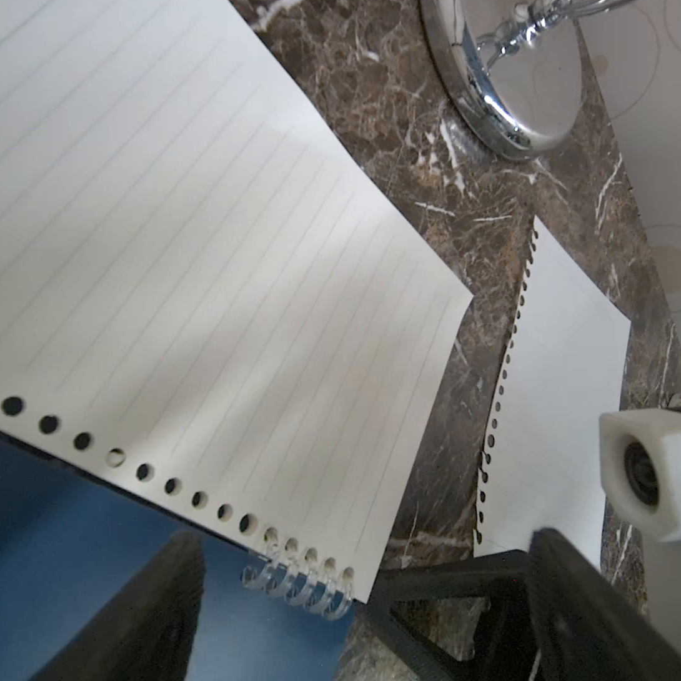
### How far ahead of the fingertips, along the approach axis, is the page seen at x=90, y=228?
6.5 centimetres.

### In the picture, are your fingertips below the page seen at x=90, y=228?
Yes.

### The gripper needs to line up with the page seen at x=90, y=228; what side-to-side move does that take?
8.4 centimetres left.

